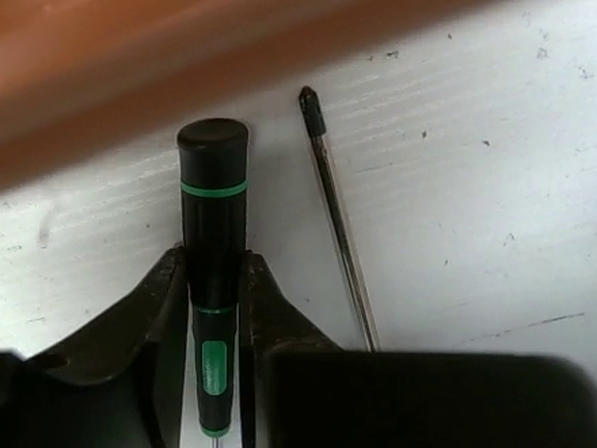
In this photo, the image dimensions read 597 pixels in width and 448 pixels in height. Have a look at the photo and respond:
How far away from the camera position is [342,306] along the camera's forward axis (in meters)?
0.161

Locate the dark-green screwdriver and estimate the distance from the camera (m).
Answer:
[212,178], 0.125 m

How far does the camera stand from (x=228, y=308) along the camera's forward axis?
145 millimetres

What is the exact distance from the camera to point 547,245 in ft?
0.523

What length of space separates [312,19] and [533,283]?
0.100m

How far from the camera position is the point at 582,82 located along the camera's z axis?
0.460 ft

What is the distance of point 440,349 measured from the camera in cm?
17.1

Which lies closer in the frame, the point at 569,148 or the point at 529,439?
the point at 529,439

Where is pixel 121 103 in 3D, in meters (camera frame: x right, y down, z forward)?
(-0.044, -0.030, 0.128)

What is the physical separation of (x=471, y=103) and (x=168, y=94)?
3.00 inches

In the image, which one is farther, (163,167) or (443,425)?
(163,167)

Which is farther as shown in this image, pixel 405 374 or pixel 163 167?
pixel 163 167

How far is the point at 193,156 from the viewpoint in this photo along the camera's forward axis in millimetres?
122

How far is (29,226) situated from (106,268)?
0.079 feet

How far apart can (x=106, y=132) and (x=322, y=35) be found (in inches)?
2.31

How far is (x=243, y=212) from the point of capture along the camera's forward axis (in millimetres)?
136

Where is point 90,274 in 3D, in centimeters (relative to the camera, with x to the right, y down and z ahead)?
(-5.9, 1.5, 14.7)

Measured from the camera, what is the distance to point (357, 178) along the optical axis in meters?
0.144
